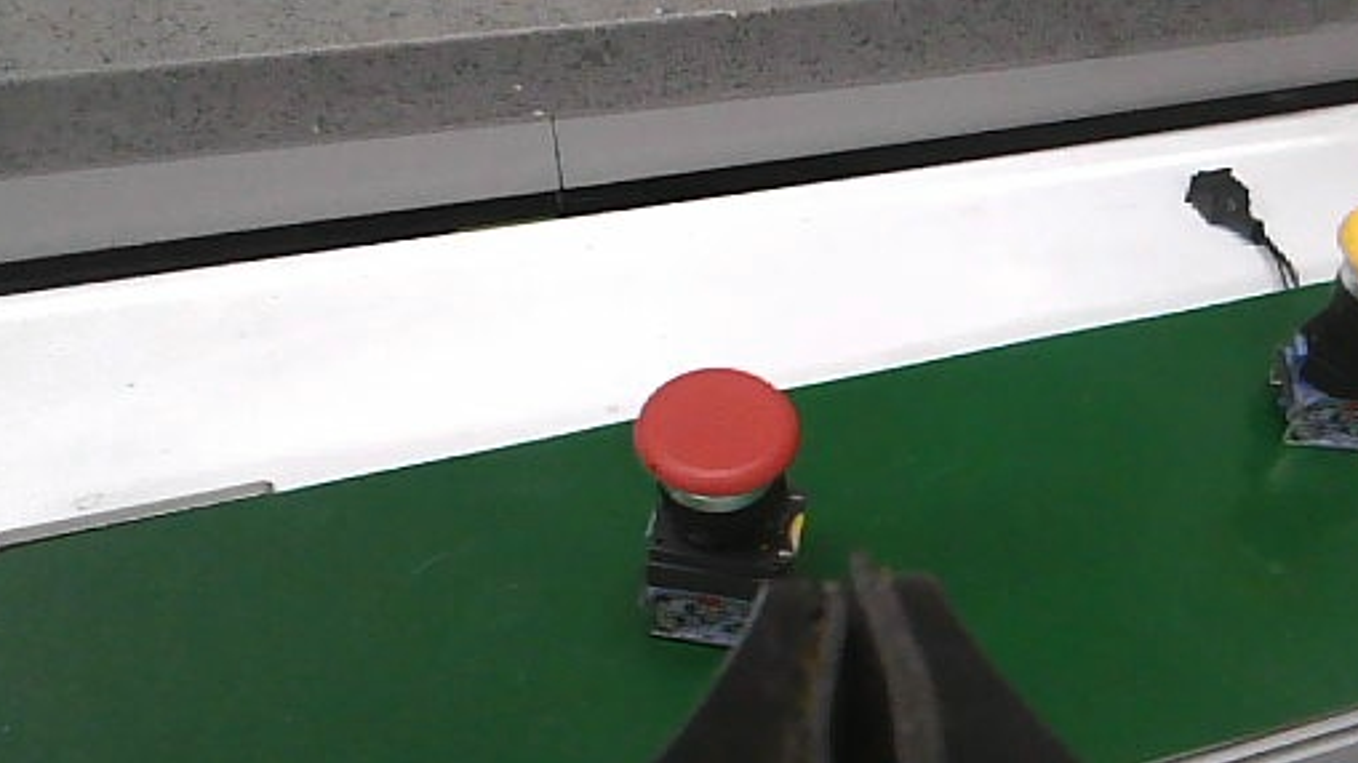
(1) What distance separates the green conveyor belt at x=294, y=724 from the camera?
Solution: Around 12.9 inches
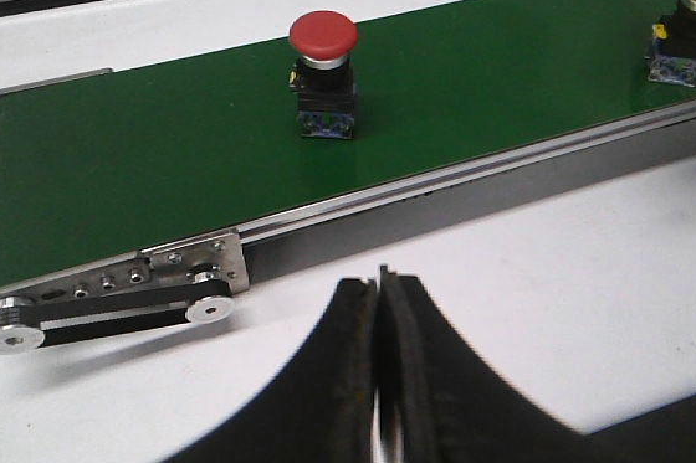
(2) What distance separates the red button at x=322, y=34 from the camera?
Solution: Around 13.0 inches
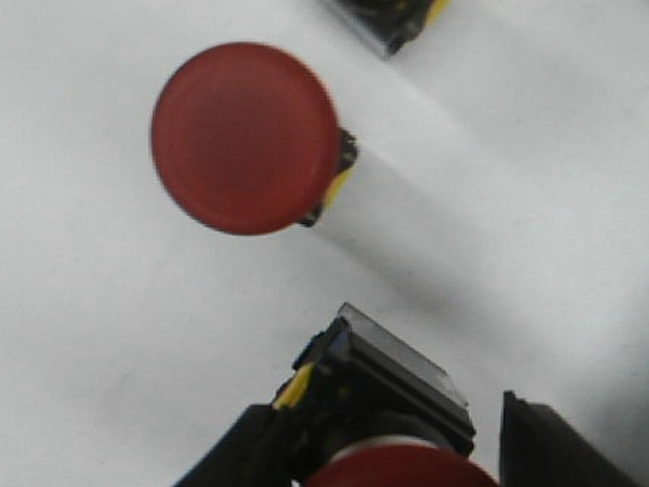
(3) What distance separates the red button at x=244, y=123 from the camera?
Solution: Around 5.6 inches
